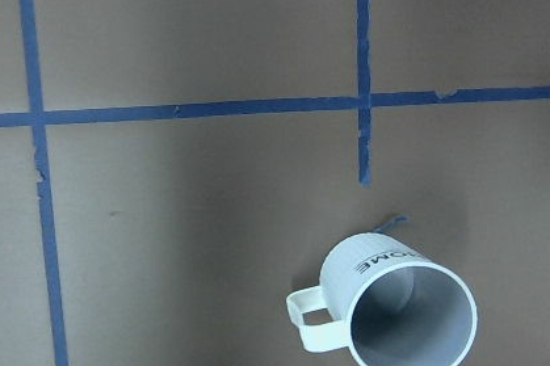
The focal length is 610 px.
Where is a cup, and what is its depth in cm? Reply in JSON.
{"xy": [402, 311], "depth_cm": 47.0}
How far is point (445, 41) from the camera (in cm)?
45.0
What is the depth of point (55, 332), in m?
0.466
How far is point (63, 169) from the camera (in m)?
0.447
